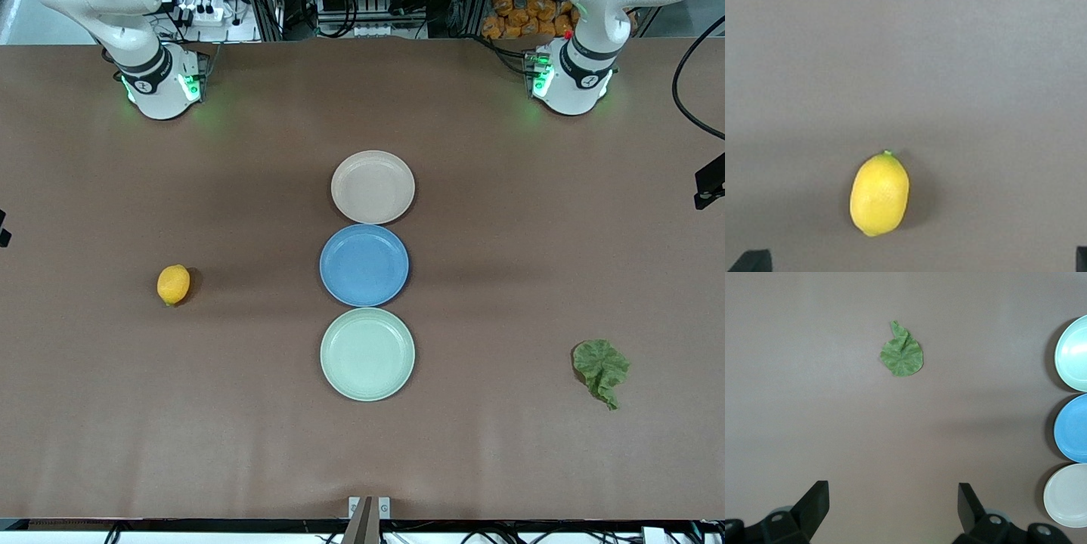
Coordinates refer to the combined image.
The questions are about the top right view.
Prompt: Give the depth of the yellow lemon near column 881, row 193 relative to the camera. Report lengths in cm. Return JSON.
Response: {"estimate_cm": 55.5}

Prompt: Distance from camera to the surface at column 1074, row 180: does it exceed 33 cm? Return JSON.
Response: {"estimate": true}

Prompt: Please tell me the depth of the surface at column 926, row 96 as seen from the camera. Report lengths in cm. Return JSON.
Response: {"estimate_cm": 59.4}

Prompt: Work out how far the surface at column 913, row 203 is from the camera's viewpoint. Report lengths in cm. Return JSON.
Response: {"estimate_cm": 61.4}

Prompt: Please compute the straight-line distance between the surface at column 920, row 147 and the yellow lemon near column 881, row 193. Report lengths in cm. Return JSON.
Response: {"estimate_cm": 7.9}

